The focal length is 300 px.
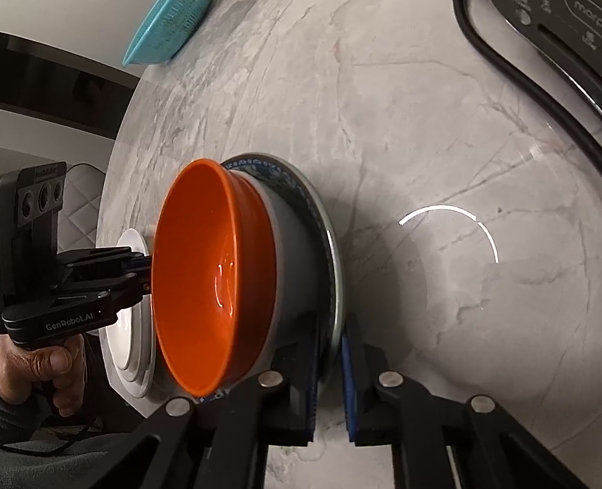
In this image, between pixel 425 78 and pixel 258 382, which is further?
pixel 425 78

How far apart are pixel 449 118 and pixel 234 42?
0.976 ft

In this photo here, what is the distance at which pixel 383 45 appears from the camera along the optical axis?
160 millimetres

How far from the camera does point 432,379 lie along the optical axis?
0.388 feet

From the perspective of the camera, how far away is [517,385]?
0.302 ft

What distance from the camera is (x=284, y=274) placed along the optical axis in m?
0.112

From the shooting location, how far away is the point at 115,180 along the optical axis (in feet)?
1.849

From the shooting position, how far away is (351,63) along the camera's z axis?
0.176 m

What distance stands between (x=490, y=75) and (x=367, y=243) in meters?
0.112

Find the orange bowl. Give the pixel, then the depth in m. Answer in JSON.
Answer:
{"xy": [211, 278], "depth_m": 0.176}

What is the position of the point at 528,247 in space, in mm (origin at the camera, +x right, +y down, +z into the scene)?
(93, 1, 98)

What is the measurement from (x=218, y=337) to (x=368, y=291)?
0.088m

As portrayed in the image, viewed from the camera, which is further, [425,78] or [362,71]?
[362,71]

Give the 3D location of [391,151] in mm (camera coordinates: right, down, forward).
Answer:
(47, -49, 149)

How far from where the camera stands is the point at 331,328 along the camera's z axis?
0.107 m

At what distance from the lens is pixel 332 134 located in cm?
17.8

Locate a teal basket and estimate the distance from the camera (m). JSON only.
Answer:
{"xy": [168, 22], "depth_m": 0.371}

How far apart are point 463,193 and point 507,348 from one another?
0.235ft

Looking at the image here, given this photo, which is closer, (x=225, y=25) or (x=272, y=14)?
(x=272, y=14)
